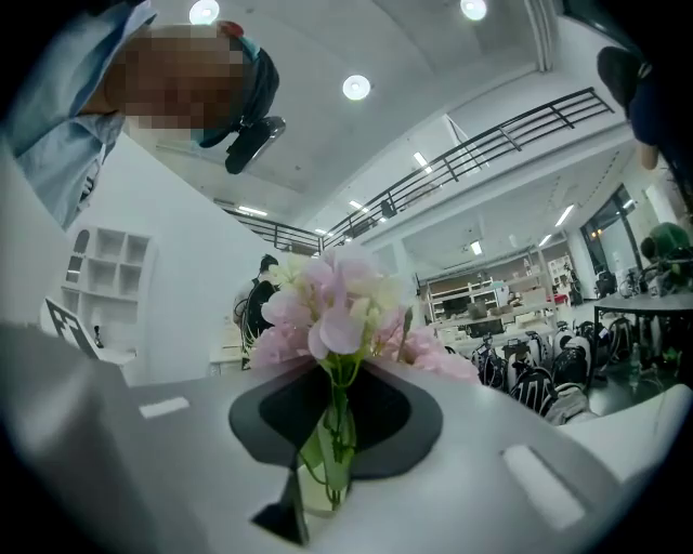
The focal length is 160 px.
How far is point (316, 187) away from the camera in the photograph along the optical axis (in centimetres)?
535.3

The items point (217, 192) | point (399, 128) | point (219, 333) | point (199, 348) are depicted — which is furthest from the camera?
point (217, 192)

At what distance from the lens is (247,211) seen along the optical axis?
6.161 m

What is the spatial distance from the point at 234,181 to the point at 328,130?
12.439 ft

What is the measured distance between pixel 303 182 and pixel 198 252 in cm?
476.1

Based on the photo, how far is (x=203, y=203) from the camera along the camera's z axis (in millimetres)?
1607

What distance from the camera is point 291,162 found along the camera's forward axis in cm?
443.0

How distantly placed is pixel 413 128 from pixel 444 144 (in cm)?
176.3

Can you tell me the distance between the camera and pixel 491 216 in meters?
2.303

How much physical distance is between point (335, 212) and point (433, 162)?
4.979 m

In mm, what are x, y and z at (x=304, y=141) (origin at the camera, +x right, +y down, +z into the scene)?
(-1070, -3700, 3778)

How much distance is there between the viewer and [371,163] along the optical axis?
388.0 centimetres

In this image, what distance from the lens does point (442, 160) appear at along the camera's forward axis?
268.7 cm

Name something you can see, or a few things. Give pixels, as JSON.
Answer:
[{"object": "vase", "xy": [325, 496]}, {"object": "green stems", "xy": [338, 417]}]

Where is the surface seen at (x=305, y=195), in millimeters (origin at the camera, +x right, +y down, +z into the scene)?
(-1416, -2969, 5797)

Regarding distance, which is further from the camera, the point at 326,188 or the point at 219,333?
the point at 326,188

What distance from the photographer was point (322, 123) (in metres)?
3.341

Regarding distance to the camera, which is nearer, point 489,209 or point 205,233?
point 205,233
